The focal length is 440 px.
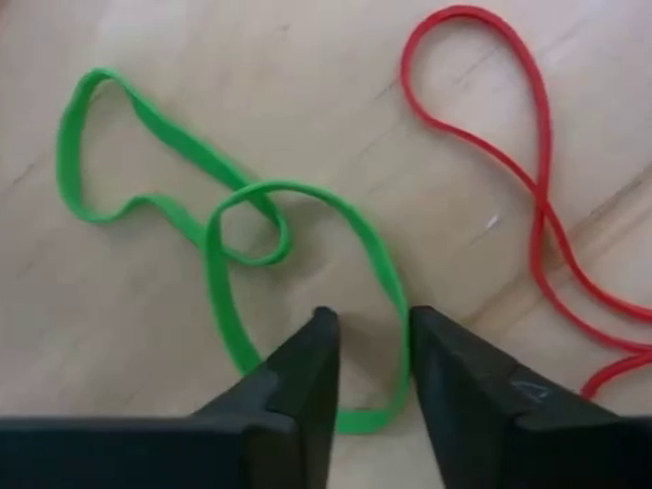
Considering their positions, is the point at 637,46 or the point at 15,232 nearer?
the point at 637,46

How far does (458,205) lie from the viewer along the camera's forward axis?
10.0 centimetres

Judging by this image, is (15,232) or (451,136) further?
(15,232)

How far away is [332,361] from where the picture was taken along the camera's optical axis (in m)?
0.08

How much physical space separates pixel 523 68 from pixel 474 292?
0.165 feet

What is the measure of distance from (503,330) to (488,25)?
0.223 ft

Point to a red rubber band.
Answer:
[542, 200]

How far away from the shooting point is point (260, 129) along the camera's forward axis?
0.11 metres

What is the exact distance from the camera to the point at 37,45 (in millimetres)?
115

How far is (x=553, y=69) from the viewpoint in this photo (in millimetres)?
92

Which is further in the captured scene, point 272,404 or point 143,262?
point 143,262

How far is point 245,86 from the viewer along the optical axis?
10.6 centimetres

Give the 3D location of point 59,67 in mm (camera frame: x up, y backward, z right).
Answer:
(46, -114, -69)

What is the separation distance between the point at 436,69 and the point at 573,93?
2.9 cm

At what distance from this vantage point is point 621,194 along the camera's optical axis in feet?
0.30

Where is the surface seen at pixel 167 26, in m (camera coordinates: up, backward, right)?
(0.053, -0.107, -0.038)

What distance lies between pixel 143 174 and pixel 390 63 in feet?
0.22

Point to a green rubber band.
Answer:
(224,231)

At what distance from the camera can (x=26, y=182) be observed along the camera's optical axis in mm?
121
